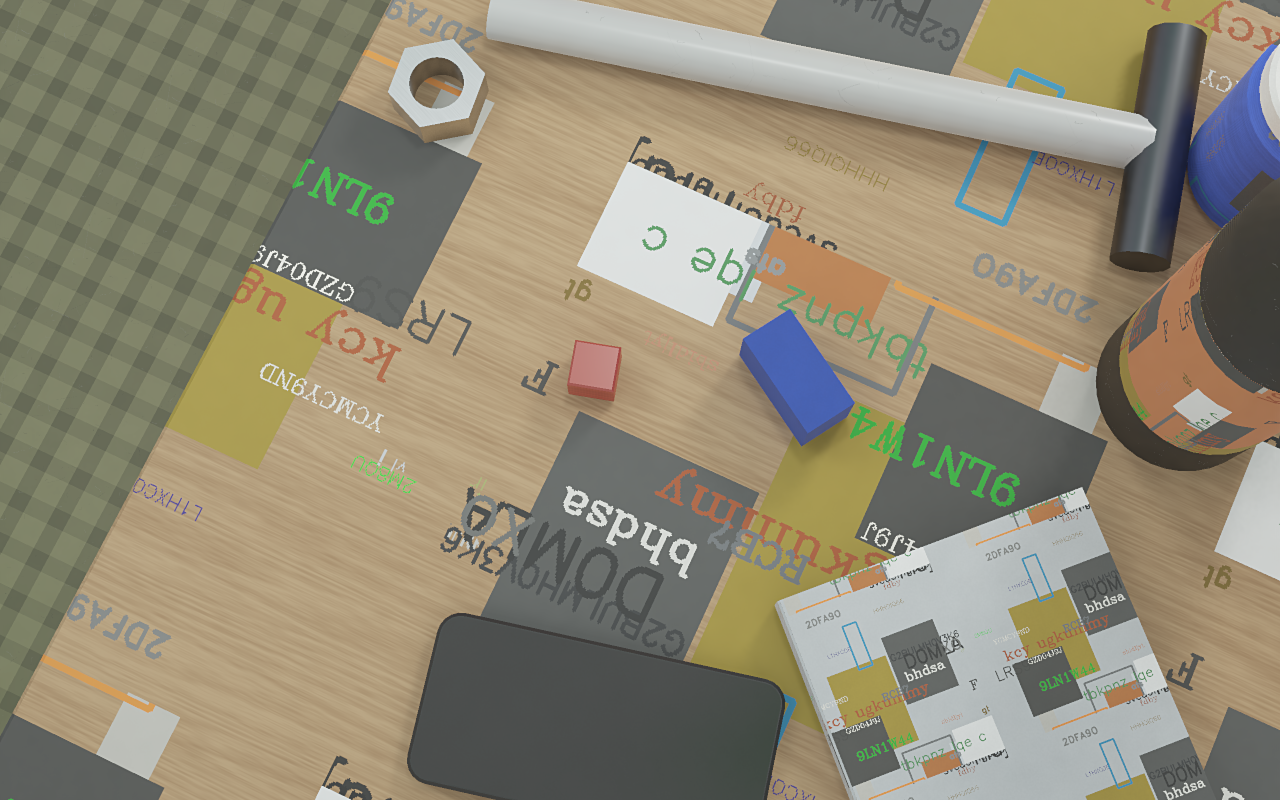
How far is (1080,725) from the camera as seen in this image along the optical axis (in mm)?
744

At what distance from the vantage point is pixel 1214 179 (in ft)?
2.551

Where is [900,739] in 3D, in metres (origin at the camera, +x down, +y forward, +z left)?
(0.142, 0.742, -0.109)

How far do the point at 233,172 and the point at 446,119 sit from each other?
0.982 metres

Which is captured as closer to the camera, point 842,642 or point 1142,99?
point 842,642

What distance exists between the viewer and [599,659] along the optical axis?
757 mm

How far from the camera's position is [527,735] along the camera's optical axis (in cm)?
75.1

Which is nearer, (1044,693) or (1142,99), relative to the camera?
(1044,693)

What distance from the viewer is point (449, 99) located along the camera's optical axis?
820mm

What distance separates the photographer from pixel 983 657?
74.9 centimetres

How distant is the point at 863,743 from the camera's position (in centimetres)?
74.2

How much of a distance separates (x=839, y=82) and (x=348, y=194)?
0.228 m

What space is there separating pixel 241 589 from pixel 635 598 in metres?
0.171

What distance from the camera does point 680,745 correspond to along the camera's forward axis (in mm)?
750

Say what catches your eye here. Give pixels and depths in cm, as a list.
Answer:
- block (795, 377): 76.1 cm
- hammer (916, 98): 79.5 cm

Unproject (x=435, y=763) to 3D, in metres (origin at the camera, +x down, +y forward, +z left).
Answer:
(0.153, 0.748, 0.086)

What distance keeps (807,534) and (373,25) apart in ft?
3.677
